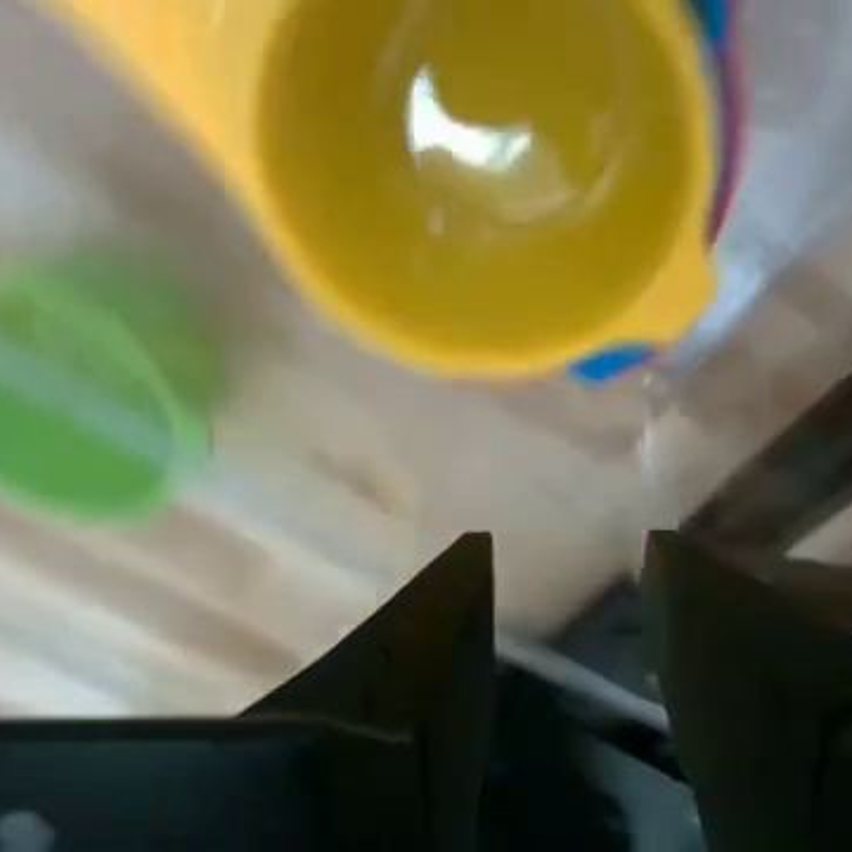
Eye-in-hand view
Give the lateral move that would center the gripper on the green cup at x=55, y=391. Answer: 135 mm left or so.
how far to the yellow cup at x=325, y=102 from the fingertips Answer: It's 90 mm.
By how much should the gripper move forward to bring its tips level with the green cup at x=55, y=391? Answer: 109 mm more.
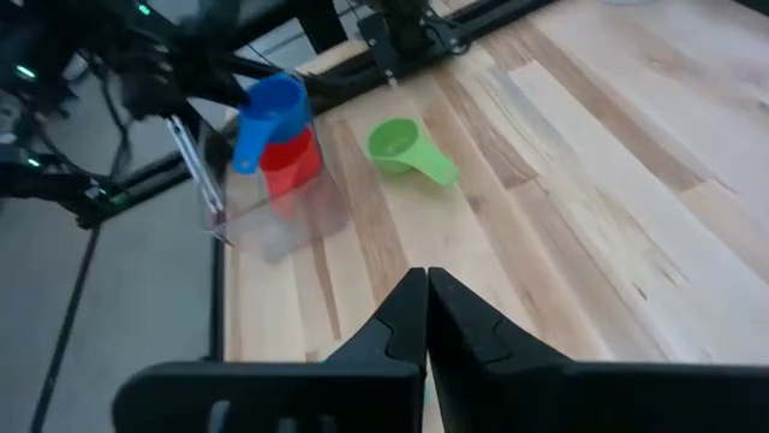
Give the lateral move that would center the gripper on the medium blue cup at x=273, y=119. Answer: 149 mm left or so.
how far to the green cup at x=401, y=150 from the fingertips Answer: It's 404 mm.
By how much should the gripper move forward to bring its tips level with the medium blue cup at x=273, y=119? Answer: 371 mm more.
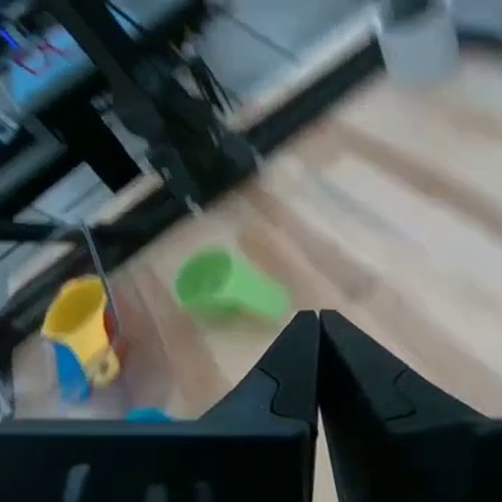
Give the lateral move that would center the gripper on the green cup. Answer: 61 mm left or so.
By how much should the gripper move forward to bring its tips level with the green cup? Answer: 300 mm more.
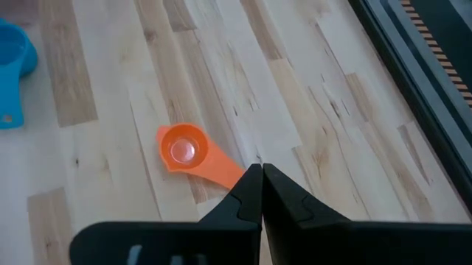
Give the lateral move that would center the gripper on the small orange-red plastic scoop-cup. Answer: 72 mm left or so.
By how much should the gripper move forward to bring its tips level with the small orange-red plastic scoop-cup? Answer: 187 mm more.
